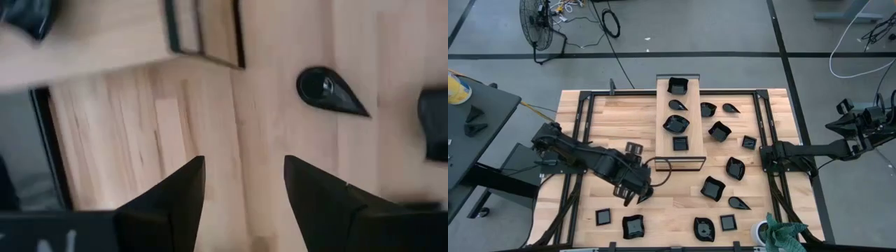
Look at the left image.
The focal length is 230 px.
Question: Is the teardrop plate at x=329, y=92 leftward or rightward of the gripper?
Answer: right

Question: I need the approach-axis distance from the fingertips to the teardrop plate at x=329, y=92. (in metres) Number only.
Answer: 0.185

